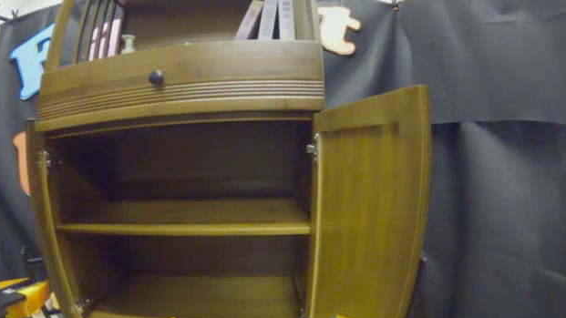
Question: How far into the scene is point (349, 183), counting from the camera?
Answer: around 37.9 cm

Question: Check whether the distance from the camera to point (291, 149) is below 43 cm. (yes/no)
Answer: no

Question: How far is point (285, 259) from me, looking through this camera?
Answer: around 86.4 cm

Question: camera to point (416, 126) distance pls
Answer: around 23.0 cm

Question: Estimate how far from the lens point (77, 125) is.
Answer: around 44.9 cm

Question: How far is point (446, 23) from me, looking through this camera?
Answer: around 88.5 cm

Question: dist point (320, 312) to point (291, 149)?
Answer: around 53.1 cm

